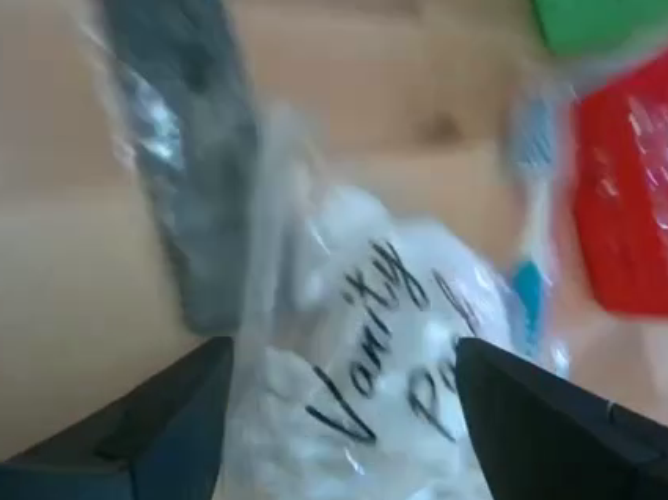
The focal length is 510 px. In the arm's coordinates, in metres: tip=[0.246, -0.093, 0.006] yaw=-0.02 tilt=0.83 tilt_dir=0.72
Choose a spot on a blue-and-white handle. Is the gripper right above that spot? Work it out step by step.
Blue-and-white handle: pixel (535, 224)
Going straight down, the gripper lands at: (309, 360)
Error right in the image ≈ 0.114 m
Error up in the image ≈ 0.052 m
Image right, in the arm's axes = (cos(yaw), sin(yaw)) = (cos(-0.02), sin(-0.02)) = (1.000, -0.020)
Image up, in the arm's axes = (-sin(yaw), cos(yaw)) = (0.020, 1.000)
Move = error right × image right + error up × image up = 0.114 × (1.000, -0.020) + 0.052 × (0.020, 1.000) = (0.115, 0.050) m
New position = tip + move = (0.246, -0.093) + (0.115, 0.050) = (0.361, -0.043) m
Length of the move = √(0.115² + 0.050²) = 0.125 m
Lined up (within 0.02 m)? 0.125 ≥ 0.02, so no
